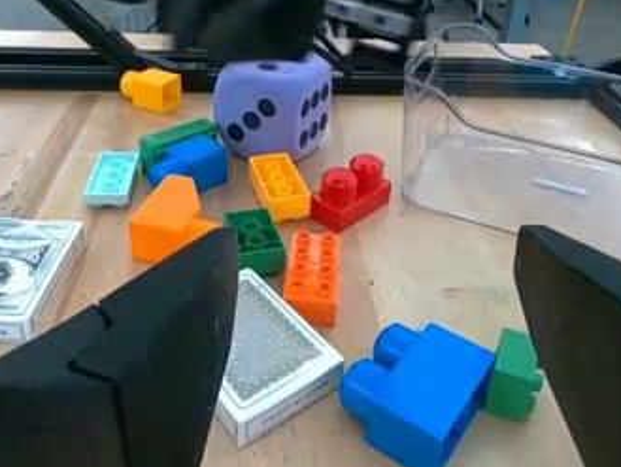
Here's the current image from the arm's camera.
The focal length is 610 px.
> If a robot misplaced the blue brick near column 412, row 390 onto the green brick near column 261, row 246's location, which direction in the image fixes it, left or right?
Right.
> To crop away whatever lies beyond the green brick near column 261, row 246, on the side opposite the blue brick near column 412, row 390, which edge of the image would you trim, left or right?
Left.
